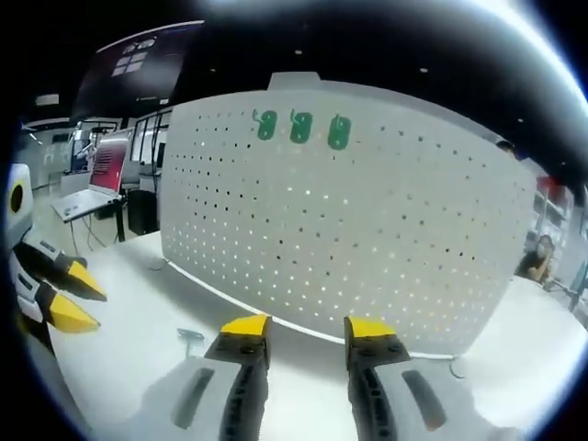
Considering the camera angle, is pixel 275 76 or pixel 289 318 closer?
pixel 289 318

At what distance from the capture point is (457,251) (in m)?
0.205

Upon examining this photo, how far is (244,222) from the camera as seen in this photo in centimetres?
29.0

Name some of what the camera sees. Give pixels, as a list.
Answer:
- laptop (92, 187)

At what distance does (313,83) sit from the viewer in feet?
7.923

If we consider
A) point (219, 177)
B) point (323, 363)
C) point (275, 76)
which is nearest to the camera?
point (323, 363)

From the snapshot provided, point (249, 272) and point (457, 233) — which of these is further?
point (249, 272)

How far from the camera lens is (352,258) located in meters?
0.252

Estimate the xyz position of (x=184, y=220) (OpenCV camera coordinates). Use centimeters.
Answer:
(-24.3, -0.8, 33.6)

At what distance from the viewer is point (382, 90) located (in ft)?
7.130

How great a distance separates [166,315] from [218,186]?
243 mm

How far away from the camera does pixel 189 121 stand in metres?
0.290

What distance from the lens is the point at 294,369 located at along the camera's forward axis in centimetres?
22.0

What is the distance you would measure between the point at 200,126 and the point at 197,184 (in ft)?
0.356

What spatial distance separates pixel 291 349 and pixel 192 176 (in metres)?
0.343

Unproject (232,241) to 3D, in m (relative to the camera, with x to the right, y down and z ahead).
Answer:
(-0.119, 0.027, 0.304)

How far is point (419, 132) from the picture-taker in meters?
0.193

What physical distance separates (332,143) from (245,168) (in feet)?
0.429
